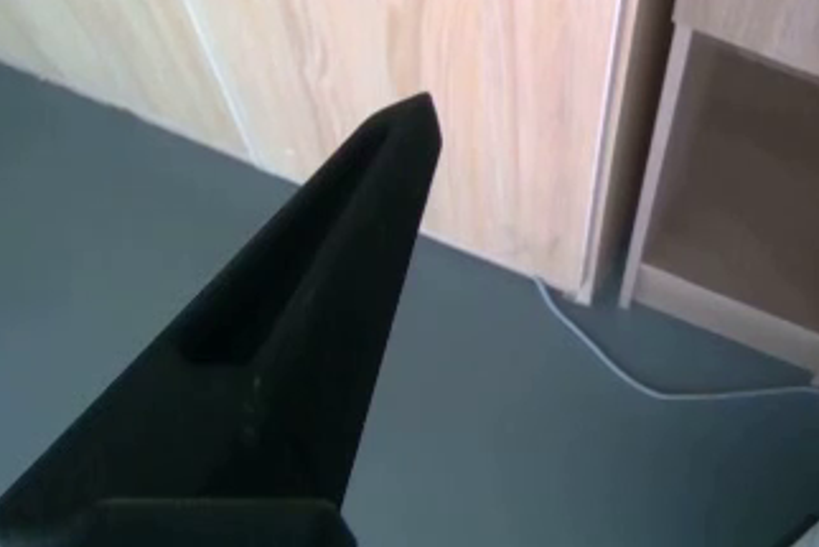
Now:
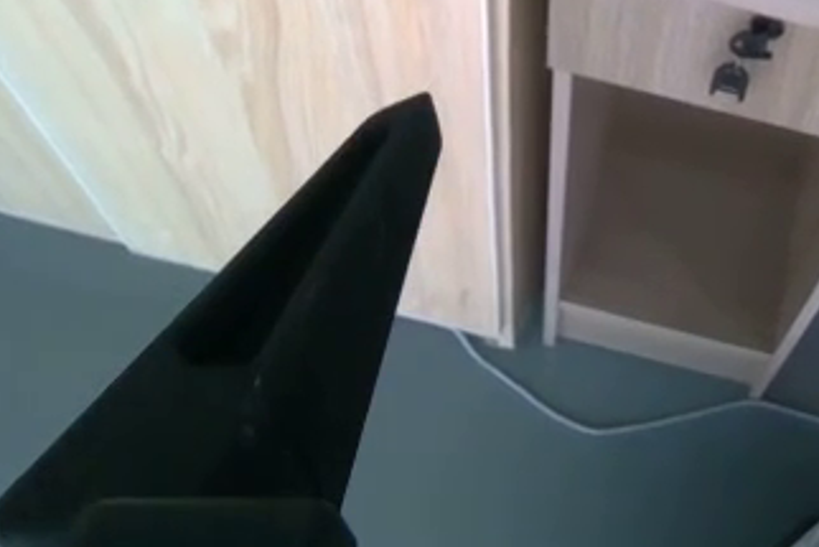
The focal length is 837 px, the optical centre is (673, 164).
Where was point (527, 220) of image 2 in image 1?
[624, 176]
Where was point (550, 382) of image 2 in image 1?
[621, 343]
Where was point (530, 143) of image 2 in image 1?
[639, 100]
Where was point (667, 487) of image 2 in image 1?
[722, 457]
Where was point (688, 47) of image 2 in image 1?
[810, 10]
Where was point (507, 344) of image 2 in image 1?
[584, 301]
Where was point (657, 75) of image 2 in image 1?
[775, 36]
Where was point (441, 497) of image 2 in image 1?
[508, 434]
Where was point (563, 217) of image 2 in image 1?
[659, 176]
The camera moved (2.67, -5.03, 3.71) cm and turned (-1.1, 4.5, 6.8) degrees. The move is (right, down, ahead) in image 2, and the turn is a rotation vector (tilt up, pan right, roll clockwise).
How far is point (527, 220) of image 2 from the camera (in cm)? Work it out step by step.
Same point in image 1: (624, 176)
Lens distortion: small
Without the rotation = (624, 176) rotated by (1.1, -4.5, -6.8) degrees = (559, 170)
Shift in y = 170 - 220 = -50 px
Pixels from centre = 170 - 164 = 6 px
Depth = (focal length * move down - pixels from centre * move ahead) / shift = (837 * (-5.03) - 6 * 3.71) / (-50) = (-4210.11 - 22.26) / (-50) = -4232.37 / (-50) = 84.6 cm
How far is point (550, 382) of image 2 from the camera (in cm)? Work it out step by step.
Same point in image 1: (621, 343)
Lens distortion: small
Without the rotation = (621, 343) rotated by (1.1, -4.5, -6.8) degrees = (576, 336)
Shift in y = 336 - 382 = -46 px
Pixels from centre = 336 - 164 = 172 px
Depth = (focal length * move down - pixels from centre * move ahead) / shift = (837 * (-5.03) - 172 * 3.71) / (-46) = (-4210.11 - 638.12) / (-46) = -4848.23 / (-46) = 105.4 cm
